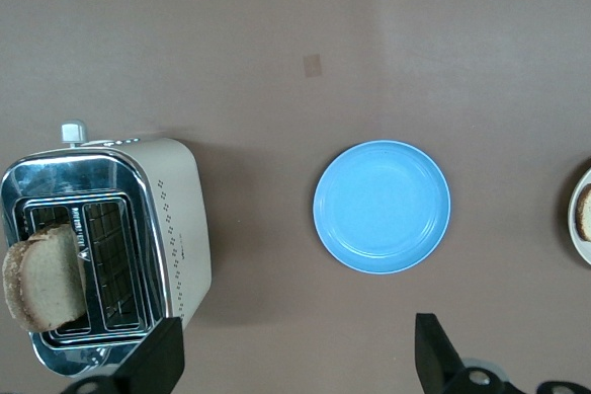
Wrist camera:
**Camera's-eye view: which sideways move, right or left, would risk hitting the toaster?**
left

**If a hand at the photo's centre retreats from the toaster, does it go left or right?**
right

